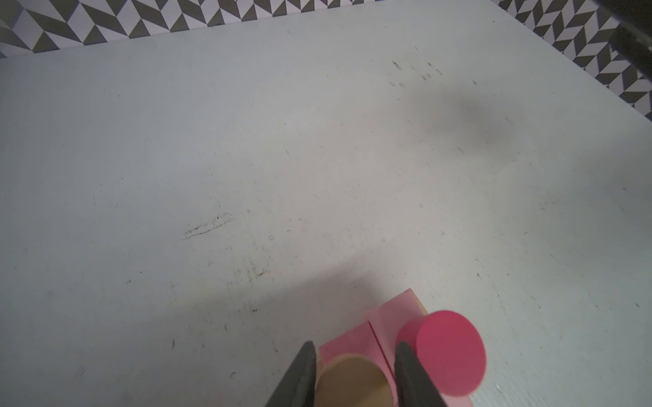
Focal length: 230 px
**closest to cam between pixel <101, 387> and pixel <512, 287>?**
pixel <101, 387>

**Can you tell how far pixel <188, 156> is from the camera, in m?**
about 0.224 m

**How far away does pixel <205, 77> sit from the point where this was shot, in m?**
about 0.278 m

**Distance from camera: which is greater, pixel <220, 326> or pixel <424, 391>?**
pixel <220, 326>

